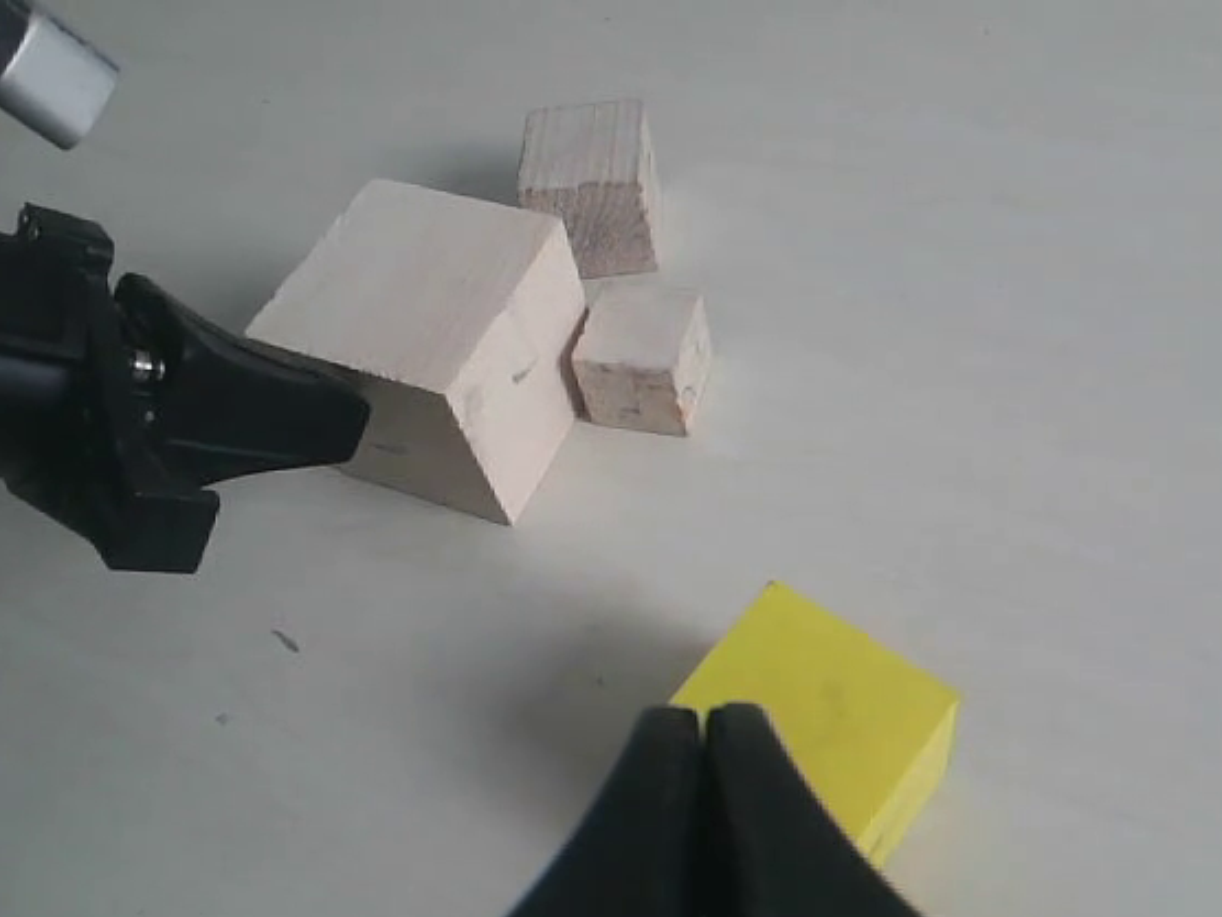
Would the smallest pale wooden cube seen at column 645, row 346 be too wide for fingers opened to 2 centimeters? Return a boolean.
True
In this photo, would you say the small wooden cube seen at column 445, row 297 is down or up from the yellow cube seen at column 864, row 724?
Up.
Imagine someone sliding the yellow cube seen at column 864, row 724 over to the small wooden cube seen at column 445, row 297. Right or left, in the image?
Left.
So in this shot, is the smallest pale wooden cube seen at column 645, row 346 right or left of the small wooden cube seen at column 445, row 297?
Right.
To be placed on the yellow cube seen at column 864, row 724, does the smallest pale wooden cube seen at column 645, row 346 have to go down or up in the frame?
Down.
